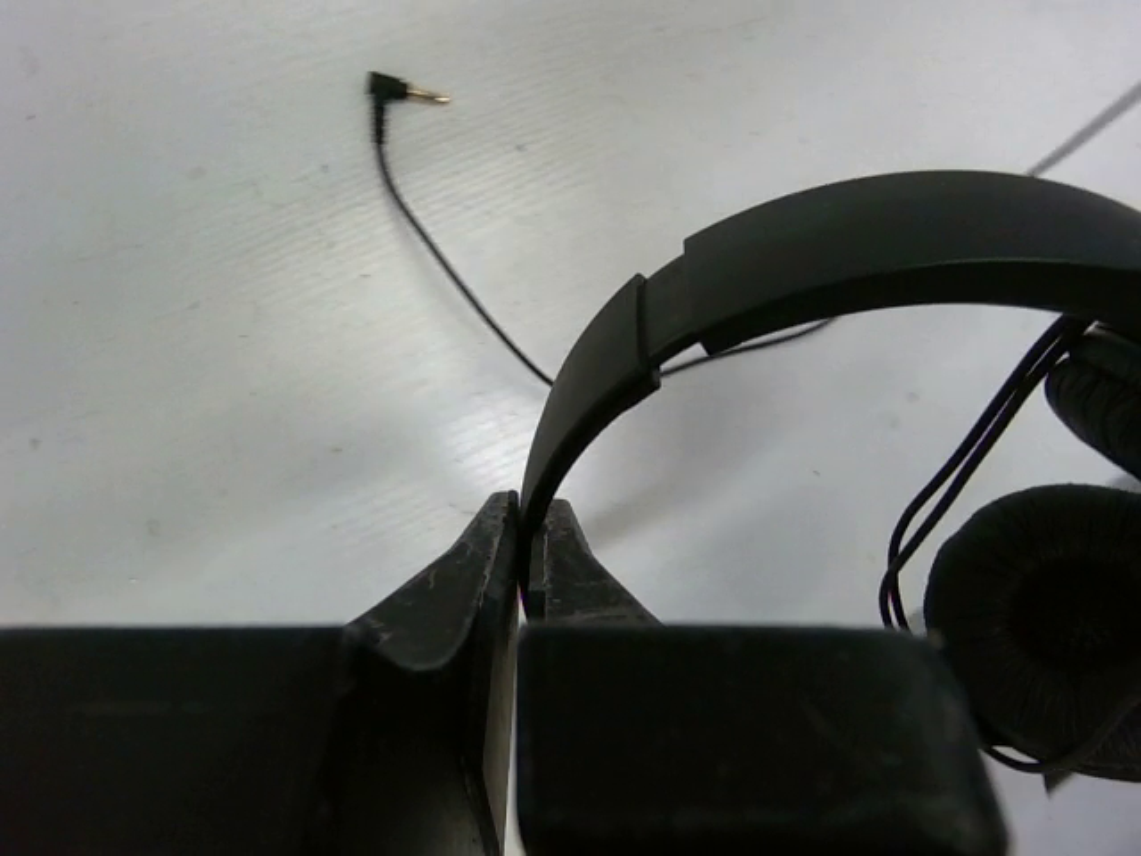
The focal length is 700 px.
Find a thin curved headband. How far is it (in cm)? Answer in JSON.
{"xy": [910, 239], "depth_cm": 8.3}
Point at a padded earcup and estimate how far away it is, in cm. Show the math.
Pixel: (1031, 605)
Edges: (1032, 489), (1032, 755)
Apparent size = 755 - 489 = 266 px
True size ≈ 6.2 cm
Distance = focal length × true size / apparent size = 700 × 6.2 / 266 = 16.3 cm
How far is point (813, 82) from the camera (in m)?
0.300
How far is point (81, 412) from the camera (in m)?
0.230
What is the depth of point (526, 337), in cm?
27.5
